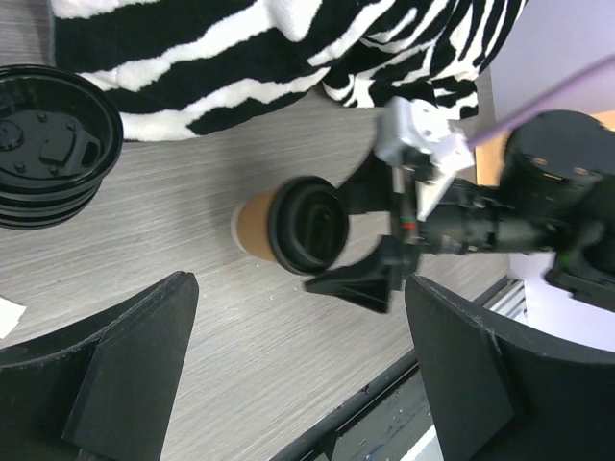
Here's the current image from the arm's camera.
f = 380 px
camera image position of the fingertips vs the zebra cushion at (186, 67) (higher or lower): lower
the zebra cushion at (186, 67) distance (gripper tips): 22 cm
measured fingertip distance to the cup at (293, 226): 16 cm
